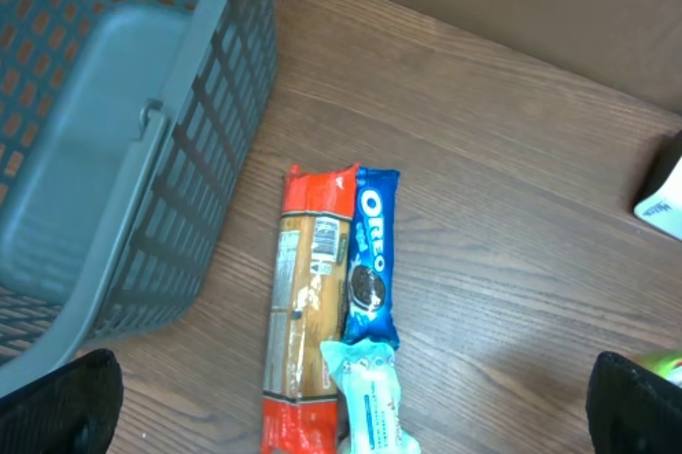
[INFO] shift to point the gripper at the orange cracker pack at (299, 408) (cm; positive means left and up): 4.4, -26.1
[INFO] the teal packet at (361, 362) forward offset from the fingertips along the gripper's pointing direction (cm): 24.9
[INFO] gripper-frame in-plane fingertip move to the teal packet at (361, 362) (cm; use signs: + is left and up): -1.2, -23.6
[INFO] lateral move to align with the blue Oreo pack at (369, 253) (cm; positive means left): -2.2
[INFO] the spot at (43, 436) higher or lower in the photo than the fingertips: lower
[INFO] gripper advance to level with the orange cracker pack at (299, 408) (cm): 21.8
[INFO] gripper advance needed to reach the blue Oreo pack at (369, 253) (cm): 32.8
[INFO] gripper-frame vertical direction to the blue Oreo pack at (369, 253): down
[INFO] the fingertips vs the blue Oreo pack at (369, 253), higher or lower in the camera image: lower
